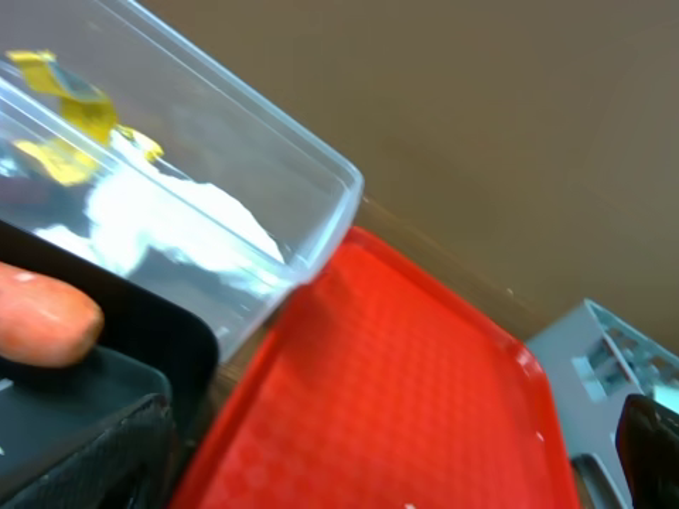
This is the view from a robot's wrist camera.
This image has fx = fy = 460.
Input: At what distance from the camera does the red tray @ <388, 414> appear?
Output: The depth is 0.343 metres.
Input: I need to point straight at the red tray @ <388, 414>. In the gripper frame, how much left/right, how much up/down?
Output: Shift 0.008 metres left and 0.186 metres down.
